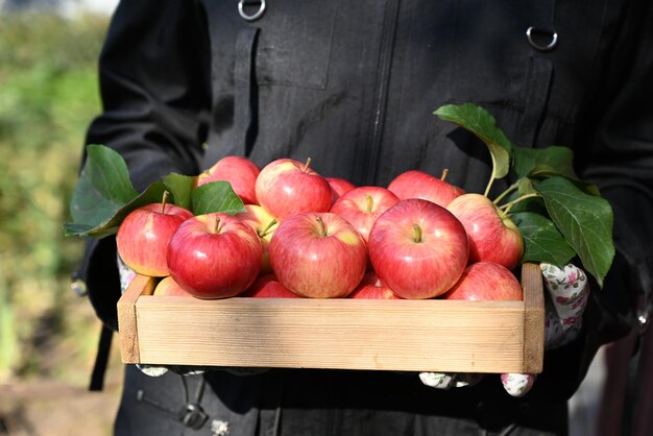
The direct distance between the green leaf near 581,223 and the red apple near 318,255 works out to 21.1cm.
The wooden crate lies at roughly 93.4cm from the camera.
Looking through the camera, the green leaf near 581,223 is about 100.5cm away.
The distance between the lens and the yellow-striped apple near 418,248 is 96.8cm.
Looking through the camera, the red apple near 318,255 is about 96.1cm away.
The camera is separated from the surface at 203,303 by 94.4cm.
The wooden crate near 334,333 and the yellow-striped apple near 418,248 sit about 9.4cm from each other.
